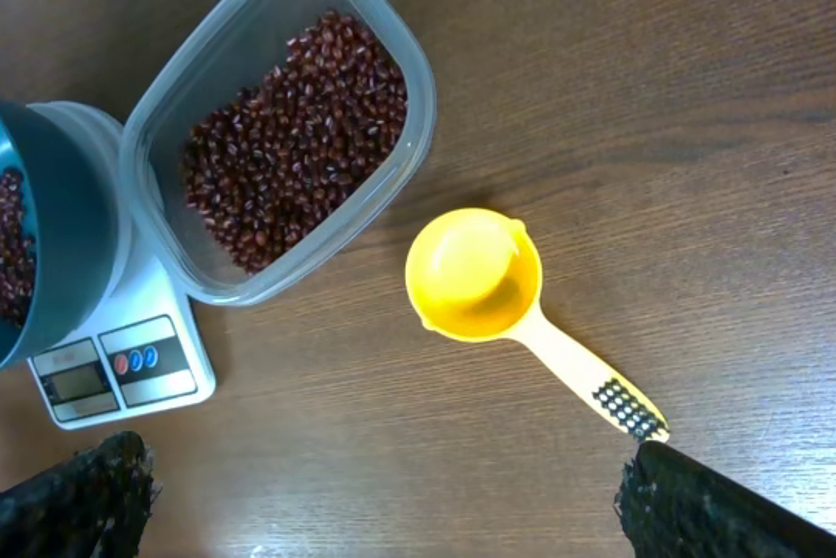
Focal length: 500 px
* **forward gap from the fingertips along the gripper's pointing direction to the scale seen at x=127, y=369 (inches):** 8.3
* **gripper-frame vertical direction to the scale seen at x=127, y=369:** down
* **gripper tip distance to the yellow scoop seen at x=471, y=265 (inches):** 6.6
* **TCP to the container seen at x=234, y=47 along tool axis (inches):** 7.6
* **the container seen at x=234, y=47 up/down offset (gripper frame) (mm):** up 72
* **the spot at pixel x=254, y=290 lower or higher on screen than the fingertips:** higher
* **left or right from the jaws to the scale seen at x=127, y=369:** left
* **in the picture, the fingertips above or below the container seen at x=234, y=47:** below
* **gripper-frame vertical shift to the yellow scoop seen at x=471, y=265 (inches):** down 1.1
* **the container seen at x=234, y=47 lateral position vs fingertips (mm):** left 78
